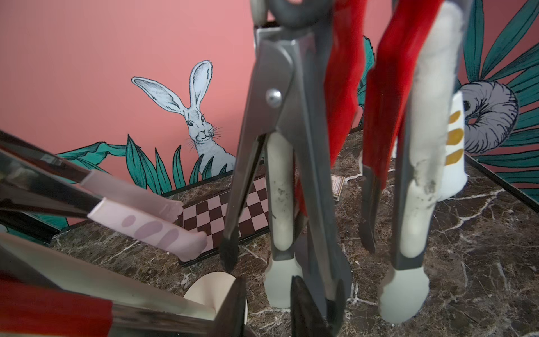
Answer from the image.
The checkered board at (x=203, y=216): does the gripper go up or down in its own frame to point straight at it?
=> Down
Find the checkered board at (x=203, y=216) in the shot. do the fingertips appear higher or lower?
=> Lower
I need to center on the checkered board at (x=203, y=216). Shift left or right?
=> Left
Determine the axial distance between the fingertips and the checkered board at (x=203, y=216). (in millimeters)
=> 305 millimeters
